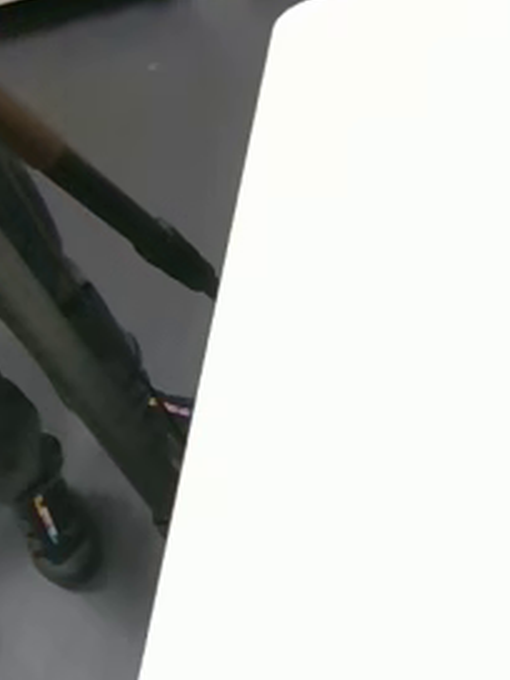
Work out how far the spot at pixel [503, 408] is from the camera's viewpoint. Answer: approximately 0.644 m
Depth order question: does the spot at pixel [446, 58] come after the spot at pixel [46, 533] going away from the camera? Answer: no
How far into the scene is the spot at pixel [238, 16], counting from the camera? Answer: approximately 2.499 m
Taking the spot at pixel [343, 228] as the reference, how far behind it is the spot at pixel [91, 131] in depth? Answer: approximately 1.495 m
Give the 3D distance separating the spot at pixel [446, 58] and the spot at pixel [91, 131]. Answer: approximately 1.478 m
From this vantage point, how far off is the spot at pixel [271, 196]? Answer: approximately 0.895 m
